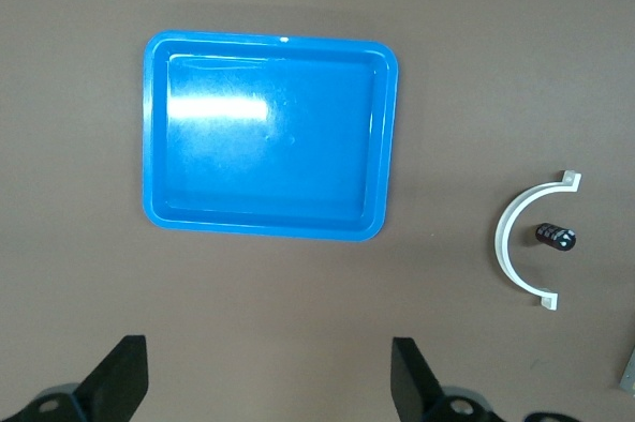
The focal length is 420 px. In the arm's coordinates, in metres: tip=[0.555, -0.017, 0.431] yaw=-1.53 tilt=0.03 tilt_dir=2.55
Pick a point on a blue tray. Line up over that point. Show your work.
Blue tray: pixel (268, 129)
Where the gripper would land: (294, 212)
Error right in the picture: about -0.033 m
Error up in the picture: about 0.117 m
Picture right, in the arm's axes = (cos(yaw), sin(yaw)) = (cos(-1.53), sin(-1.53)) = (0.041, -0.999)
Picture up, in the arm's axes = (-sin(yaw), cos(yaw)) = (0.999, 0.041)
Move = error right * picture right + error up * picture up = -0.033 * (0.041, -0.999) + 0.117 * (0.999, 0.041) = (0.116, 0.038) m
New position = tip + move = (0.555, -0.017) + (0.116, 0.038) = (0.671, 0.021) m
Length of the move = sqrt(0.116^2 + 0.038^2) = 0.122 m
Lined up to begin with (within 0.02 m)? 0.122 >= 0.02, so no
